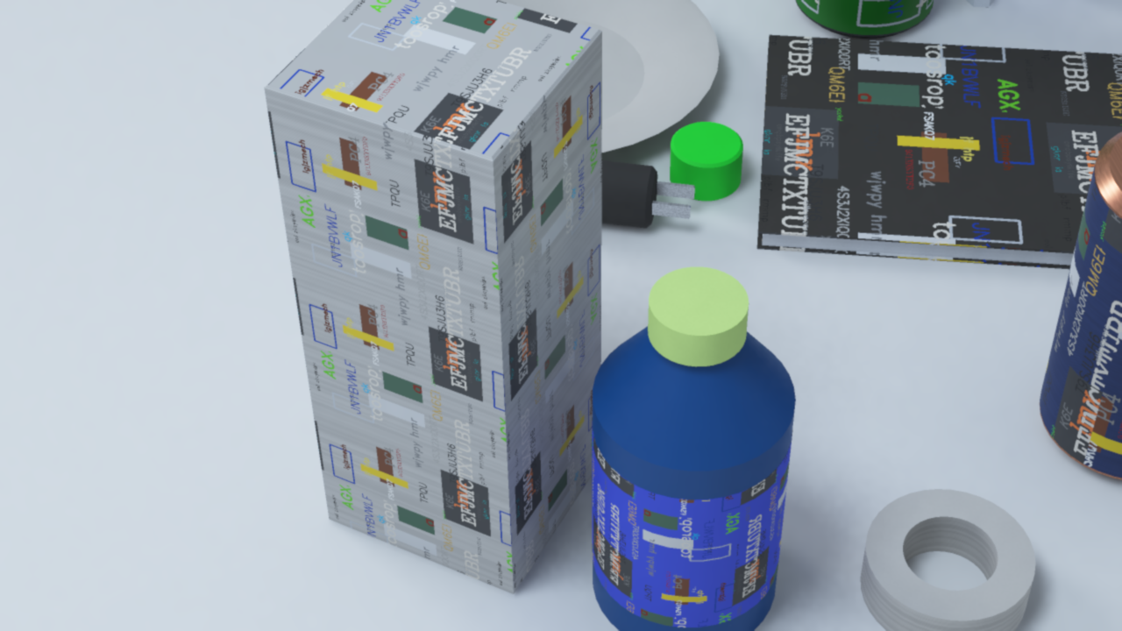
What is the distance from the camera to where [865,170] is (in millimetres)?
808

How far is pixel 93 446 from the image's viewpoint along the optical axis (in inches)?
28.06

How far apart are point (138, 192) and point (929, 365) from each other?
1.121 ft

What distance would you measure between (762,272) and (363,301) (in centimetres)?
23.3

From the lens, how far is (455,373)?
59.5 centimetres

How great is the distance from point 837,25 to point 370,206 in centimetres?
38.7

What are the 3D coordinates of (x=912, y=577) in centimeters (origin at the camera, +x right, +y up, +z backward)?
(11.8, -8.8, -64.0)

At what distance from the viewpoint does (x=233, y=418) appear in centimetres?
72.2

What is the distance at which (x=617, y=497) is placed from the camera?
1.976ft

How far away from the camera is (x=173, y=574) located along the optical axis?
669 millimetres

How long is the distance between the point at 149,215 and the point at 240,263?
0.172ft

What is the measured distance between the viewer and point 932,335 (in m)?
0.750

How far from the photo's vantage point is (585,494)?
2.273 feet

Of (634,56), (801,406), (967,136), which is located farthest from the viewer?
(634,56)

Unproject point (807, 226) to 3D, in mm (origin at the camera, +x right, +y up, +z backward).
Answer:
(101, 37, -782)

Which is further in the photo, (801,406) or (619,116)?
(619,116)

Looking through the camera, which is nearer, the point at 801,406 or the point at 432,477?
the point at 432,477
